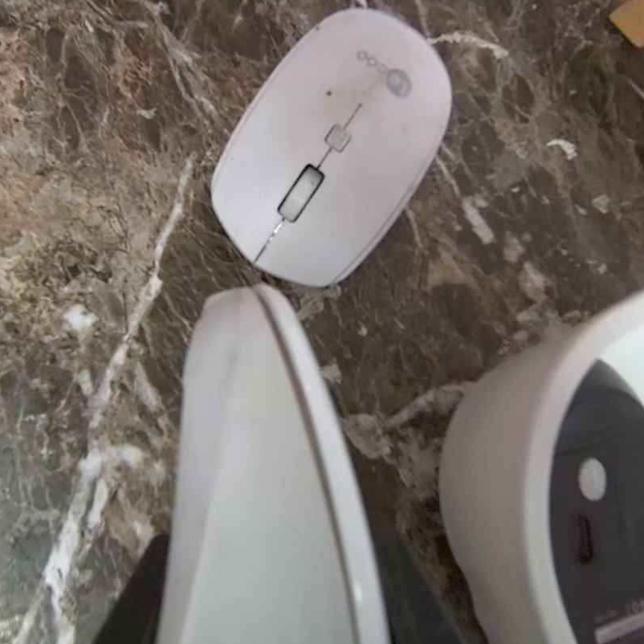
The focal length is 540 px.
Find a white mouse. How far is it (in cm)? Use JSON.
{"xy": [339, 131], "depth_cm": 17.1}
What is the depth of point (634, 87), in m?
0.232
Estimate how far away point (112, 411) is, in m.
0.167
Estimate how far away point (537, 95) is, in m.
0.223
